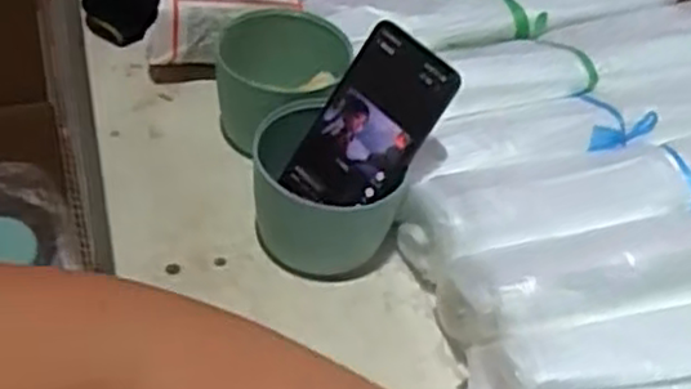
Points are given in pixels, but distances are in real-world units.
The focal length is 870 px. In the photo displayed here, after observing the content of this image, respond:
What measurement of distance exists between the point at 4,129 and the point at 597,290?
63.4cm

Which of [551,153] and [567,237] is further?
[551,153]

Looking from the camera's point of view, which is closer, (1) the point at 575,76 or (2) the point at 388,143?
(2) the point at 388,143

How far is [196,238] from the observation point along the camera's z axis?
59.6cm

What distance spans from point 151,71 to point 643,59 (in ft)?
1.360

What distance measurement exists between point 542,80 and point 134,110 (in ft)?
1.039

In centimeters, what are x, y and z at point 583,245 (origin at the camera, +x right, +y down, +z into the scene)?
(15.3, 3.2, 55.6)

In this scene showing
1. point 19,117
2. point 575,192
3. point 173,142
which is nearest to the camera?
point 575,192

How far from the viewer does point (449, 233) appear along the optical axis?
0.559 m

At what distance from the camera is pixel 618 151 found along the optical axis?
0.640 m

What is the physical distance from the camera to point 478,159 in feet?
1.979

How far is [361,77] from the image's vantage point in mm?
577

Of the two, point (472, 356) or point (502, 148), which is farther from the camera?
point (502, 148)

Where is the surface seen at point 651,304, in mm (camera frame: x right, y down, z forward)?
(190, 68, 538)

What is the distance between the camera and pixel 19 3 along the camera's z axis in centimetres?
86.0

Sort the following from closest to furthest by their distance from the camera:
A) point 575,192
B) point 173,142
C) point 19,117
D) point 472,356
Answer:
point 472,356
point 575,192
point 173,142
point 19,117

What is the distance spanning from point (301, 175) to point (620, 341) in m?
0.234

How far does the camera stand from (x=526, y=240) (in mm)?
552

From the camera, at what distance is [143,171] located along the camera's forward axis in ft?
2.147

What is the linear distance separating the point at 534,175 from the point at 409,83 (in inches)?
4.58

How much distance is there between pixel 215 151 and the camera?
67.7cm

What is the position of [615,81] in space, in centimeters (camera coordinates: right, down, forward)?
(22.3, -9.3, 70.3)

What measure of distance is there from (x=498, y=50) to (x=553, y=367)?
30.4 cm
